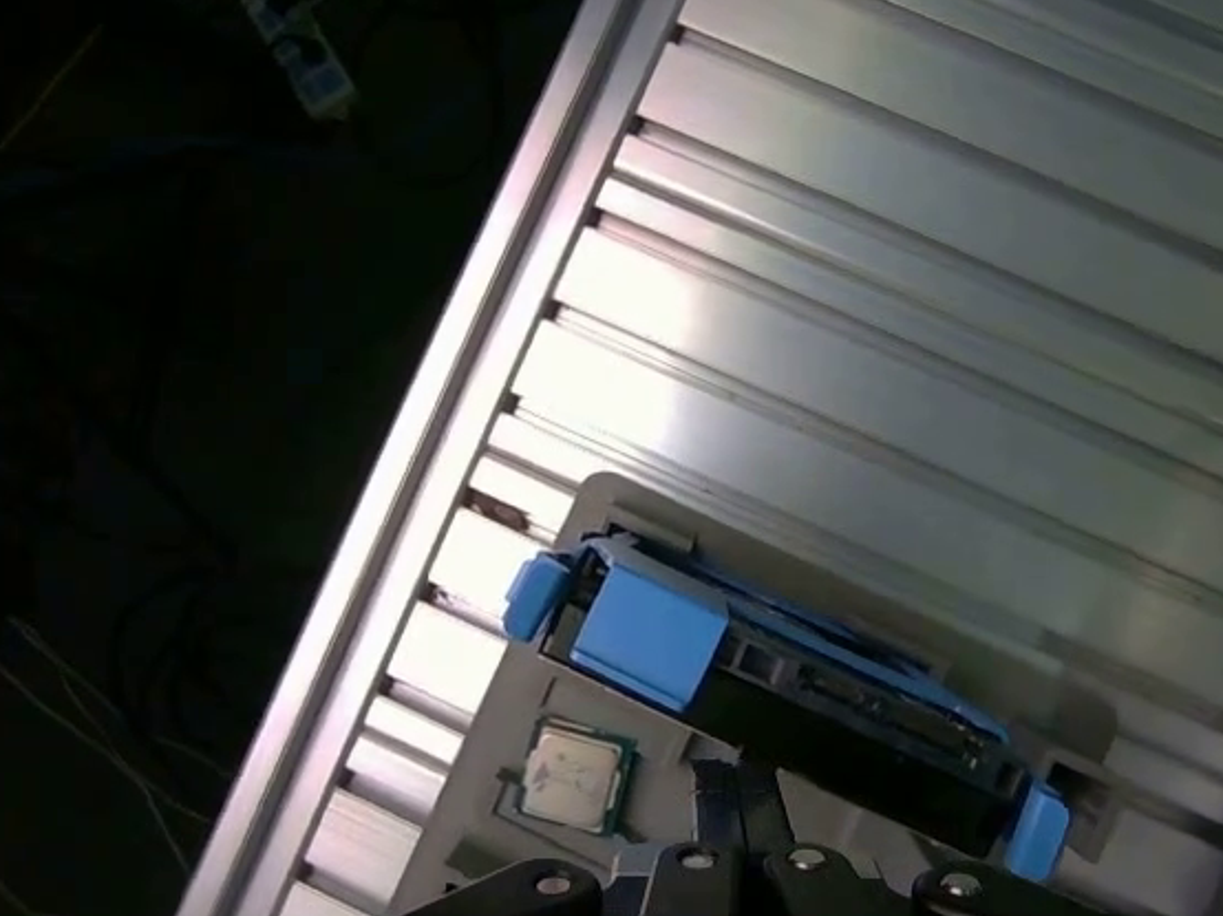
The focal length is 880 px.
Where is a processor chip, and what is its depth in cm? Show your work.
Location: (575, 778)
Opposite edges: (525, 762), (625, 791)
Apparent size = √((625 − 525)² + (791 − 762)²) = 104 px
Actual size ≈ 3.7 cm
Distance from the camera = focal length × actual size / apparent size = 880 × 3.7 / 104 = 31.3 cm
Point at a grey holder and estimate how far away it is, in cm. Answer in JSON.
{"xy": [480, 808], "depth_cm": 32.0}
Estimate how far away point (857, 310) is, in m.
0.333
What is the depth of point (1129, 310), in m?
0.328
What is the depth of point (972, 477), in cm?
32.9
